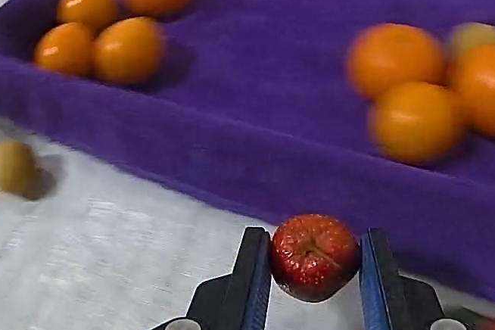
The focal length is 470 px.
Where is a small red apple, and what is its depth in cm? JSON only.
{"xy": [314, 258], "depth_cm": 10.8}
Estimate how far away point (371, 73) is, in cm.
19.6
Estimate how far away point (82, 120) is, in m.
0.18
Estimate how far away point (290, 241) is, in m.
0.11
